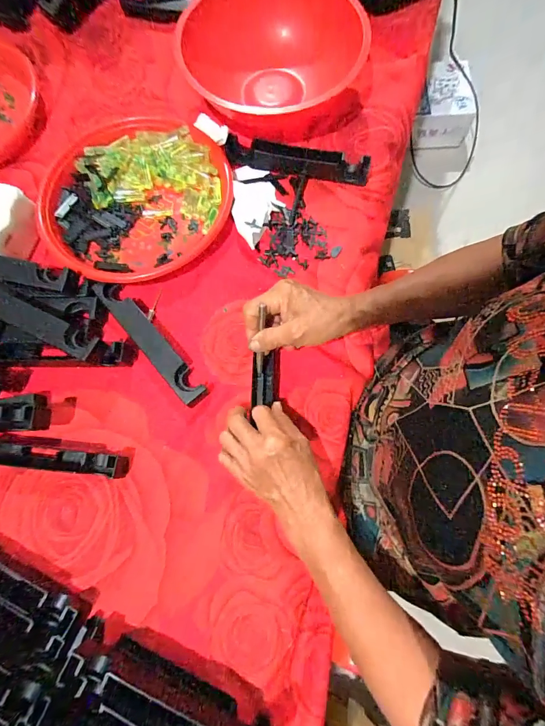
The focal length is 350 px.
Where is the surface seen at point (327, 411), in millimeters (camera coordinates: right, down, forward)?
(63, 55, 398)

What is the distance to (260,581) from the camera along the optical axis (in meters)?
0.353

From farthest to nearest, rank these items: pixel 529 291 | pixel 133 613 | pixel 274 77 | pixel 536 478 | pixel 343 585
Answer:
pixel 274 77 > pixel 133 613 > pixel 343 585 > pixel 529 291 > pixel 536 478

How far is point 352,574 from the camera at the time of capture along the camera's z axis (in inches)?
12.03

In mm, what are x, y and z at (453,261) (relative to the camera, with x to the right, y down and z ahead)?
(192, -107, 366)

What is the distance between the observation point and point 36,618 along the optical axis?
32.4cm

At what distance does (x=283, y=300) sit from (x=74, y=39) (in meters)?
0.607

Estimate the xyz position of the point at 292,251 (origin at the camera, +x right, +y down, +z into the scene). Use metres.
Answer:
(0.026, -0.147, 0.456)

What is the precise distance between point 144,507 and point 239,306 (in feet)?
0.833

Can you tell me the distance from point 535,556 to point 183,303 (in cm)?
40.1

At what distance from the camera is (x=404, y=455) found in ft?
0.942

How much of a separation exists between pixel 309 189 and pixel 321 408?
29.7 centimetres

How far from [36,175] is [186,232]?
0.855 ft

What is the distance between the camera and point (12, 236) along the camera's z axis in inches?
16.97

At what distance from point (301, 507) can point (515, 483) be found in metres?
0.177

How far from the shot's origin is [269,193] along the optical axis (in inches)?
18.49

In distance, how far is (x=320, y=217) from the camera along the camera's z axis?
0.465 m

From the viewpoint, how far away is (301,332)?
33.4 centimetres

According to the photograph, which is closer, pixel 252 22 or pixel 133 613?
pixel 133 613

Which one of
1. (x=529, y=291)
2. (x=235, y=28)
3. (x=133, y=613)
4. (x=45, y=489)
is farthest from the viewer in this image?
(x=235, y=28)

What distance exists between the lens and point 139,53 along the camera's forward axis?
55.4 cm

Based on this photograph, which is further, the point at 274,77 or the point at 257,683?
the point at 274,77

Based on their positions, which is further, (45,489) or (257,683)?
(45,489)
